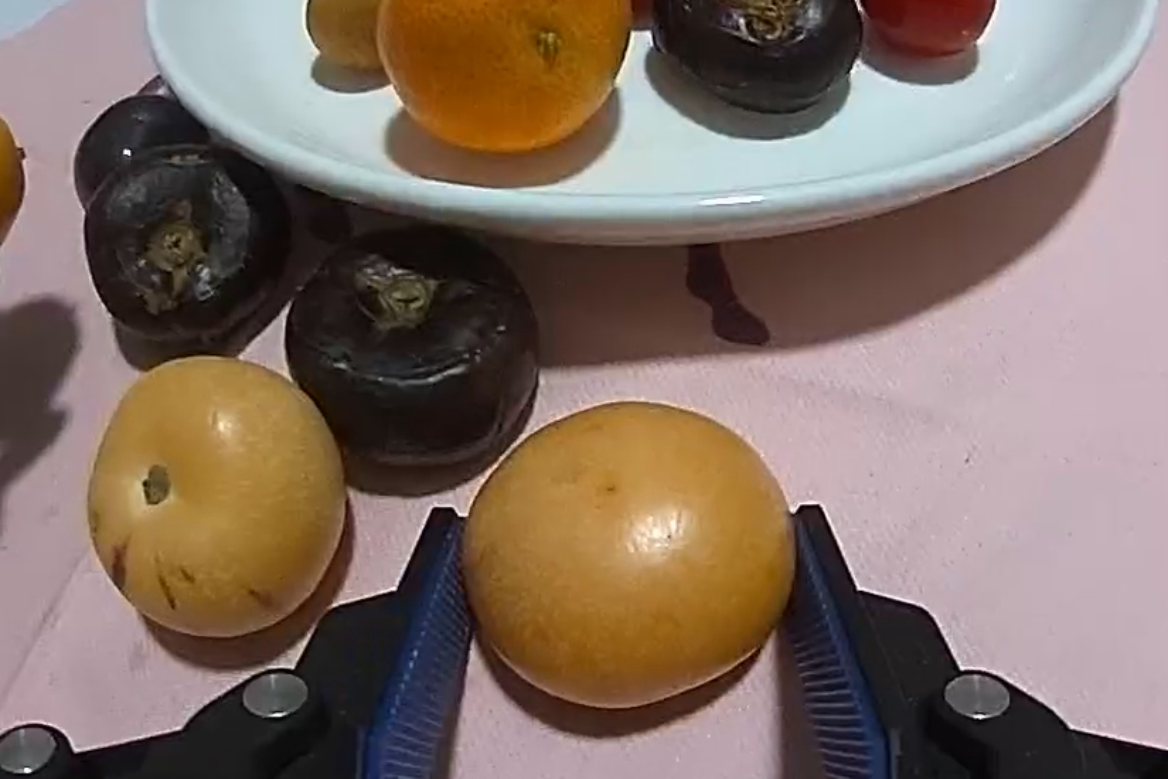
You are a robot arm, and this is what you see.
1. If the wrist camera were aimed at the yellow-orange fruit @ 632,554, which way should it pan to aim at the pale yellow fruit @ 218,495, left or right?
left
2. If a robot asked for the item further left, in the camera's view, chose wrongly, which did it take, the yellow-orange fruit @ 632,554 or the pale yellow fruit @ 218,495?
the yellow-orange fruit
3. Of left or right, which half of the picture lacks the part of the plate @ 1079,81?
left
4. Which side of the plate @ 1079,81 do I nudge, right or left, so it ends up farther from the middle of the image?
left
